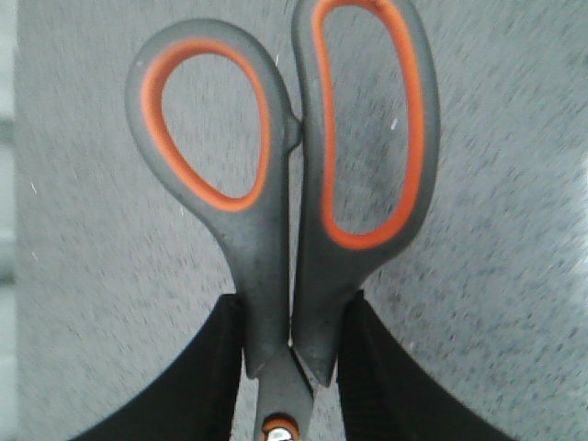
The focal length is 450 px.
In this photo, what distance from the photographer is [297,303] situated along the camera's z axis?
0.369 ft

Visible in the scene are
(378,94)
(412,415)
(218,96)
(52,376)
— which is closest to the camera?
(412,415)

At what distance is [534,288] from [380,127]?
0.133 meters

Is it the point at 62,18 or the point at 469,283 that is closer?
the point at 469,283

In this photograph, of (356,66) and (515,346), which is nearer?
(515,346)

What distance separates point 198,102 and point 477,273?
0.238 metres

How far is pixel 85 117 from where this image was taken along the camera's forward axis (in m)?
0.408

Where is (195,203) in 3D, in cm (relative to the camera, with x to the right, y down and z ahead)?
(-2.3, 0.0, 10.7)

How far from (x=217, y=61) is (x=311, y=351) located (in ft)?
0.947

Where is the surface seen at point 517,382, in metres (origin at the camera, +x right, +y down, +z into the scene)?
(0.128, 0.104, 0.263)

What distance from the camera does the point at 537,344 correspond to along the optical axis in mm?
260

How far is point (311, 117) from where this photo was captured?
0.106m

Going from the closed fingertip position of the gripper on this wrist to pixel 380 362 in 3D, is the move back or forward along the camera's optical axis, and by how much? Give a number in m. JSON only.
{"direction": "back", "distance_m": 0.033}

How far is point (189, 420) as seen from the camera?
0.211 feet

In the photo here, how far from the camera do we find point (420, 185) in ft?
0.376

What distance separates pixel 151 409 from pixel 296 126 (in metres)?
0.065

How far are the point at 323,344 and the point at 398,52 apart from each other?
77 millimetres

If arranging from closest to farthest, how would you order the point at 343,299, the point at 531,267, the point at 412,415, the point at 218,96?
the point at 412,415, the point at 343,299, the point at 531,267, the point at 218,96

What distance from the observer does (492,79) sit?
0.274m

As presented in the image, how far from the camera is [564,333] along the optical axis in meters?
0.254

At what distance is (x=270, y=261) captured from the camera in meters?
0.109

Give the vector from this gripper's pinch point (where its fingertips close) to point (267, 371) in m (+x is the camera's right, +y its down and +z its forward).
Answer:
(-0.007, 0.010, 0.000)

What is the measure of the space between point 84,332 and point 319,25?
384 millimetres

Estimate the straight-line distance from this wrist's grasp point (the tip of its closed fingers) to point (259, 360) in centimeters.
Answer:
1.1

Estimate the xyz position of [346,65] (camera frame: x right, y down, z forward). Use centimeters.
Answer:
(3.6, -9.4, 31.2)

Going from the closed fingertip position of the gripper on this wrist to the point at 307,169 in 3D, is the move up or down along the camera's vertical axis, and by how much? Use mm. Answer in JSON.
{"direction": "up", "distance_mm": 41}

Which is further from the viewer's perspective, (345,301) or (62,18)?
(62,18)
